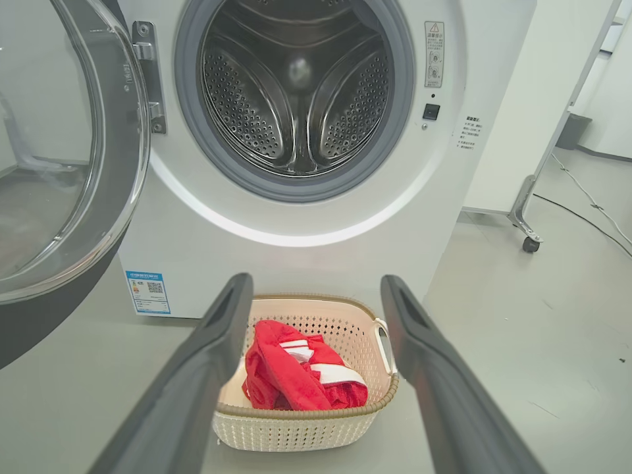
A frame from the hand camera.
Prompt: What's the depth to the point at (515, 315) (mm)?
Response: approximately 835 millimetres

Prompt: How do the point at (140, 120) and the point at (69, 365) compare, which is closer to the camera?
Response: the point at (140, 120)

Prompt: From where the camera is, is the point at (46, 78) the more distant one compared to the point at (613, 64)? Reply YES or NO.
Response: NO

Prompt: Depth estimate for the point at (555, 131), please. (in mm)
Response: approximately 1063 millimetres

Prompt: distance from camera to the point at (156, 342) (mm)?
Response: approximately 630 millimetres

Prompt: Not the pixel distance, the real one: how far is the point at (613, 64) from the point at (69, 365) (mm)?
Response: approximately 3858 millimetres

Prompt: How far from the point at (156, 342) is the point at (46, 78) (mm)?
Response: approximately 515 millimetres

